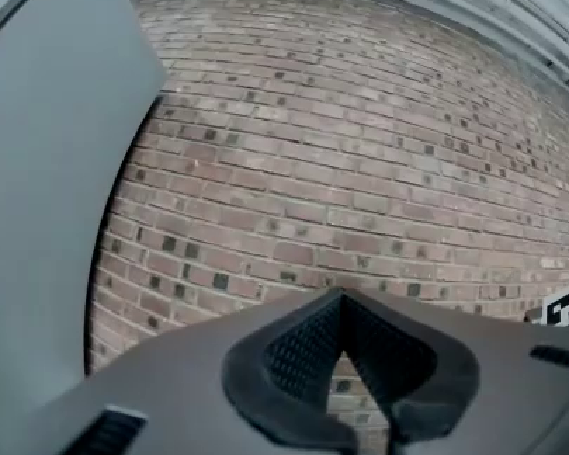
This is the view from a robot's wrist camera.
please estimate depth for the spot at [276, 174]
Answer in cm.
61.4 centimetres from the camera.

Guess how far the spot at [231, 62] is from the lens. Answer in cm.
Maybe 68.5 centimetres.

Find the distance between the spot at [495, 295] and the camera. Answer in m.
That's 0.502 metres.

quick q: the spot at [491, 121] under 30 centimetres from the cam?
no

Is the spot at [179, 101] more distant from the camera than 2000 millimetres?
no

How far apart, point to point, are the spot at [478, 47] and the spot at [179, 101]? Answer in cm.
I'd say 160.7 centimetres.

